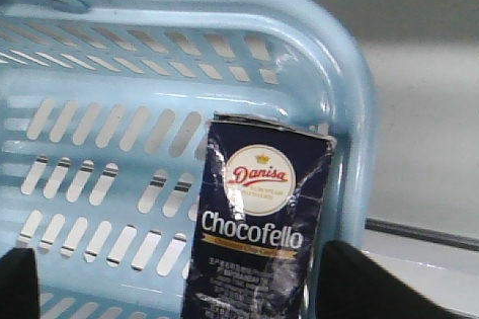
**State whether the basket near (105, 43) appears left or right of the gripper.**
From what I can see, left.

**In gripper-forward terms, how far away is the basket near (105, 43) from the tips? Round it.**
I'd say 14cm.

